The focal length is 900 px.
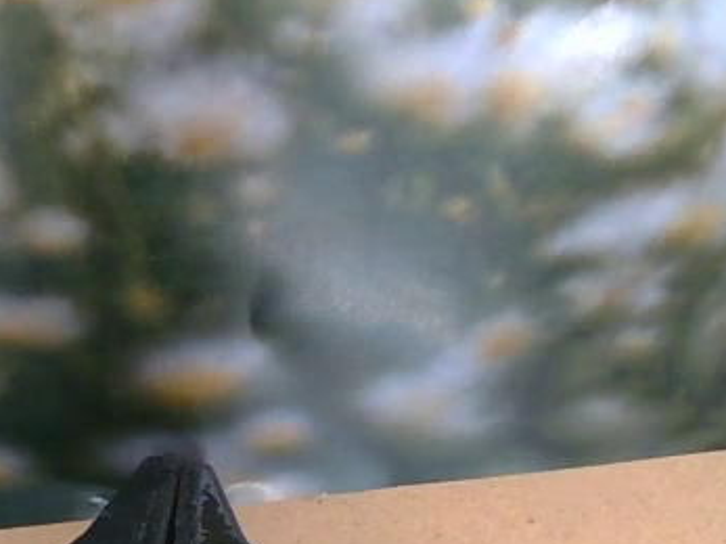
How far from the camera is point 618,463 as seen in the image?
0.172m

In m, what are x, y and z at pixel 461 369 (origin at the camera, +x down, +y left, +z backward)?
(0.016, -0.016, -0.151)

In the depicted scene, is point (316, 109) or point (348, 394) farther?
point (348, 394)

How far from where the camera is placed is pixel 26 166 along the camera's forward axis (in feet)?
0.381

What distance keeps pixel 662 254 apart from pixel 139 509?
91 mm

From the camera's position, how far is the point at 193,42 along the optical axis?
0.377 feet

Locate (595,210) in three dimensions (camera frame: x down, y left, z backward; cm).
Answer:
(-0.9, -3.4, -14.3)

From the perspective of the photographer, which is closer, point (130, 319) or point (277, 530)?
point (130, 319)

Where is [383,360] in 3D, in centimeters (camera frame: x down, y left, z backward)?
(1.5, -0.3, -14.7)

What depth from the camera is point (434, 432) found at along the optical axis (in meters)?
0.157

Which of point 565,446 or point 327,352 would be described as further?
point 565,446

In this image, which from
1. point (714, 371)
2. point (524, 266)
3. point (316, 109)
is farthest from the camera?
point (714, 371)

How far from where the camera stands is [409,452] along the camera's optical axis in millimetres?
158

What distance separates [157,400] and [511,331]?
5.8 cm

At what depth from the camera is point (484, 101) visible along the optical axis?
0.424 feet

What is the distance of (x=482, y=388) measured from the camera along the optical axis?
0.507 ft

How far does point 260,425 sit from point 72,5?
0.237 feet

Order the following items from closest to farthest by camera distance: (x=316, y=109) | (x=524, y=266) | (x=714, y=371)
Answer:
(x=316, y=109) < (x=524, y=266) < (x=714, y=371)

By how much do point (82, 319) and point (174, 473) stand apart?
0.088 feet

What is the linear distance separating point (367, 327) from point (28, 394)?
54 millimetres

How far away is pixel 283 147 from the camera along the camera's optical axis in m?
0.125

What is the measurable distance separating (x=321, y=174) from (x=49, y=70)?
40mm

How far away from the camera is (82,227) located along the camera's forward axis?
12.2 cm
